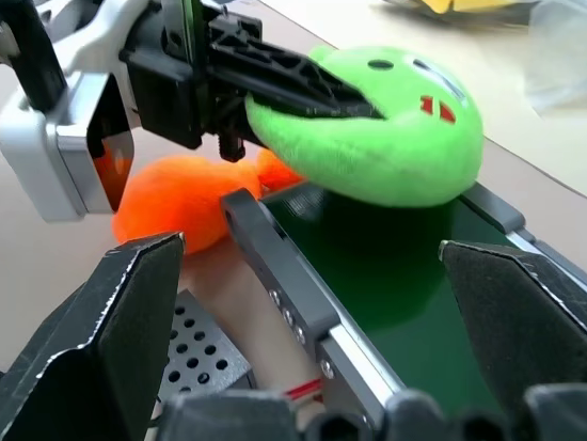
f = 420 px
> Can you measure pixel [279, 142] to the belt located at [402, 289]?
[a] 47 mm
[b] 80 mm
b
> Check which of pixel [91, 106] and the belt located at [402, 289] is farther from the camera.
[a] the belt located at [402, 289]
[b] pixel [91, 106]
a
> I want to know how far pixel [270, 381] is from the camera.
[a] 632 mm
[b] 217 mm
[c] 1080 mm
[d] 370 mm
b
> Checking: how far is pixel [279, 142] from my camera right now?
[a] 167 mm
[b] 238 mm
a
